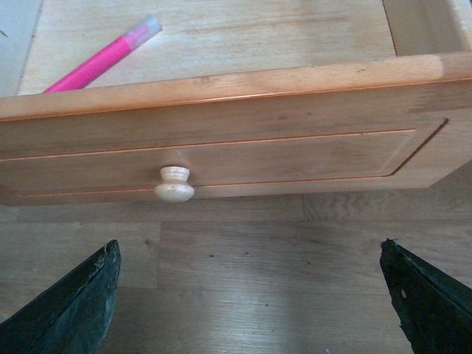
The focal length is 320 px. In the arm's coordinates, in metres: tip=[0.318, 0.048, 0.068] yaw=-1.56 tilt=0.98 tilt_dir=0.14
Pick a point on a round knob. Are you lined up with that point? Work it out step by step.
Round knob: pixel (174, 184)
Where the gripper would land if lowered straight down: (272, 310)
Offset right in the image ≈ -0.047 m
Offset up in the image ≈ 0.055 m
Image right, in the arm's axes = (cos(yaw), sin(yaw)) = (cos(-1.56), sin(-1.56)) = (0.011, -1.000)
Image up, in the arm's axes = (-sin(yaw), cos(yaw)) = (1.000, 0.011)
Move = offset right × image right + offset up × image up = -0.047 × (0.011, -1.000) + 0.055 × (1.000, 0.011) = (0.054, 0.048) m
Target = tip + move = (0.318, 0.048) + (0.054, 0.048) = (0.372, 0.096) m
Length of the move = √(0.054² + 0.048²) = 0.072 m
Lined up (within 0.02 m)? 0.072 ≥ 0.02, so no
